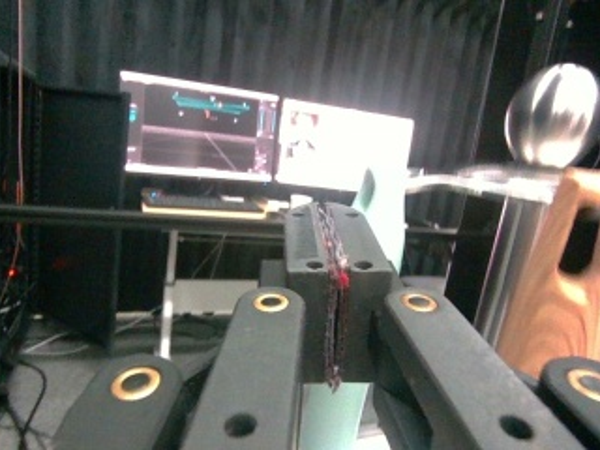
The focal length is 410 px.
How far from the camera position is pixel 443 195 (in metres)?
2.517

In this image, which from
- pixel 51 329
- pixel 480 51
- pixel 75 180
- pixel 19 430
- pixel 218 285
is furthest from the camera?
pixel 480 51

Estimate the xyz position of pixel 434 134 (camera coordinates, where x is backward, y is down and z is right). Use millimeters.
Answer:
(-2390, -527, 774)

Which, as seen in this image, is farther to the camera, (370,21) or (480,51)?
(480,51)

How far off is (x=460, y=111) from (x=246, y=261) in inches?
60.25

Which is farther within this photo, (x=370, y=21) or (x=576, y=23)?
(x=370, y=21)

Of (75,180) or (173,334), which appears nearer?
(75,180)

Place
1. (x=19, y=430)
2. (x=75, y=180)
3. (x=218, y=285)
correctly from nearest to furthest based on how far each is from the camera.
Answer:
(x=19, y=430)
(x=75, y=180)
(x=218, y=285)

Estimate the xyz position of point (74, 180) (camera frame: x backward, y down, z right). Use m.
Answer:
(-1.531, -0.170, -0.872)

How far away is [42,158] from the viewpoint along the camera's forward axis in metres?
1.615

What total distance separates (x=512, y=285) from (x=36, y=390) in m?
1.792

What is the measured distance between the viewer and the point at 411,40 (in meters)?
2.209

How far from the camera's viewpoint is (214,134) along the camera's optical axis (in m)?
1.528

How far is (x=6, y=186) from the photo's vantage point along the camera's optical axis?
122.7 cm

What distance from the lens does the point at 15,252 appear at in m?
1.616

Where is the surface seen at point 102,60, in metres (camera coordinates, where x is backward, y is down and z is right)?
(-1.702, -0.703, -0.848)

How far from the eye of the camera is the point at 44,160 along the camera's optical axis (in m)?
1.611

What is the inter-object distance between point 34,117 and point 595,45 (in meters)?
1.997

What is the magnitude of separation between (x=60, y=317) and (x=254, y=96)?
1.271 metres

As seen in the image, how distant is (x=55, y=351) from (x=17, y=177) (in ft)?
2.721

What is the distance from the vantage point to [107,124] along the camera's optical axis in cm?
140.6

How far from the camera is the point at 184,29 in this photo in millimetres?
1792

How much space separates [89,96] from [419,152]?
5.678ft
